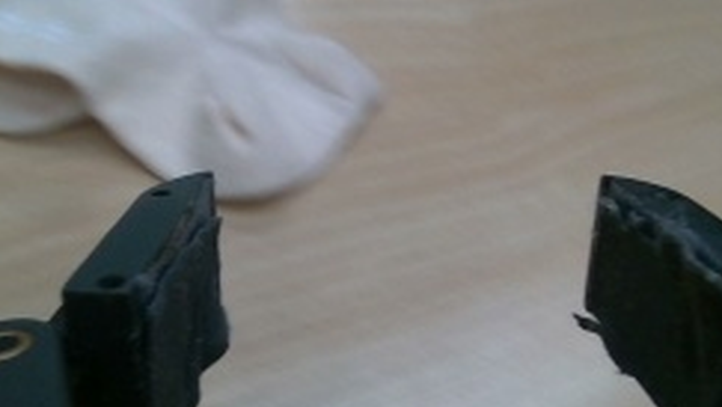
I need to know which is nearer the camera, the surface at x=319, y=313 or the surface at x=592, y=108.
the surface at x=319, y=313

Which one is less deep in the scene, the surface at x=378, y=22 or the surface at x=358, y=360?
the surface at x=358, y=360

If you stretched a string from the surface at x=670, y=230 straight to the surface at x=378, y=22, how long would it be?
roughly 16.6 centimetres

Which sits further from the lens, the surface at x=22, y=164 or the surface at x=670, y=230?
the surface at x=22, y=164

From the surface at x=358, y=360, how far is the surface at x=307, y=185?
roughly 5.2 centimetres

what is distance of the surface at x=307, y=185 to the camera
roughly 17.1 centimetres

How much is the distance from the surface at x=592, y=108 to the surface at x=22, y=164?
roughly 17.5 centimetres

